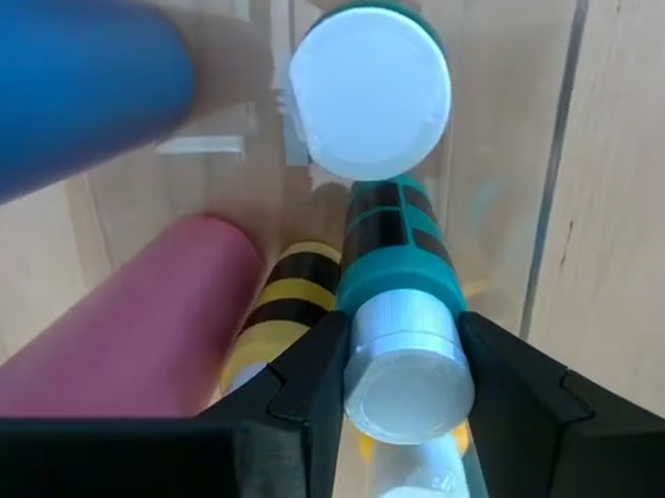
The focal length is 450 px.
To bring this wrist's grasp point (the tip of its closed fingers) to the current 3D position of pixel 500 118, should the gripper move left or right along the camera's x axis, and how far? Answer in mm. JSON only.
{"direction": "right", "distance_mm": 46}

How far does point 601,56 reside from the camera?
6.02 inches

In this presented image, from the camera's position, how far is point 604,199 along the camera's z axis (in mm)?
173

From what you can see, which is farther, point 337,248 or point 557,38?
point 337,248

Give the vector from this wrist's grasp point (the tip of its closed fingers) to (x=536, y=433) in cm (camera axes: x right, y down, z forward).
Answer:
(1.3, 0.7, -4.6)

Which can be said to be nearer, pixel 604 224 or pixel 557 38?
pixel 557 38

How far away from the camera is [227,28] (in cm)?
16.0

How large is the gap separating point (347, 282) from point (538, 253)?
0.369 feet

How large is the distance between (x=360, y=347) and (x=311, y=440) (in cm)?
2.8

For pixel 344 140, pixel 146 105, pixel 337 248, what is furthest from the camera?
pixel 337 248

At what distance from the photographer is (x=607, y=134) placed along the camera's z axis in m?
0.16

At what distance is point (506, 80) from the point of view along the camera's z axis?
6.26 inches

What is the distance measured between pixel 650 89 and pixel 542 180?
0.158ft

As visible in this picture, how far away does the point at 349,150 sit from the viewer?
0.07 m

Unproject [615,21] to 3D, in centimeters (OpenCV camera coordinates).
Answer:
(9.8, -7.9, 14.8)

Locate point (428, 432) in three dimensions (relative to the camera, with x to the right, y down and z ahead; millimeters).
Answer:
(20, 38, 91)

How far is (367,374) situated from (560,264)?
5.39 inches

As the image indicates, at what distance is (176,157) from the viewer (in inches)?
7.10

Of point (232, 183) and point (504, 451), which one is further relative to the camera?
point (232, 183)

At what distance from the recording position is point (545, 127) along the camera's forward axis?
0.539 ft

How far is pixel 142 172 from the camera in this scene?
18.4cm

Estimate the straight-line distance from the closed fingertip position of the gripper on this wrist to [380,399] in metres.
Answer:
0.02

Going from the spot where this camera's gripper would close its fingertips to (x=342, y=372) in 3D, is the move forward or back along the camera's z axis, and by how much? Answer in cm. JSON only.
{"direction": "back", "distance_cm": 2.1}

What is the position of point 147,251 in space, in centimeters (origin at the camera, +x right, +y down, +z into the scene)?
(-6.4, 0.1, 15.8)

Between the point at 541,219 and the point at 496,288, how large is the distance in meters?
0.04

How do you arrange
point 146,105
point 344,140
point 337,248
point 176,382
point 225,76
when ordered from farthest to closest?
point 337,248 → point 225,76 → point 146,105 → point 176,382 → point 344,140

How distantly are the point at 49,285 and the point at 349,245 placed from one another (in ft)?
0.52
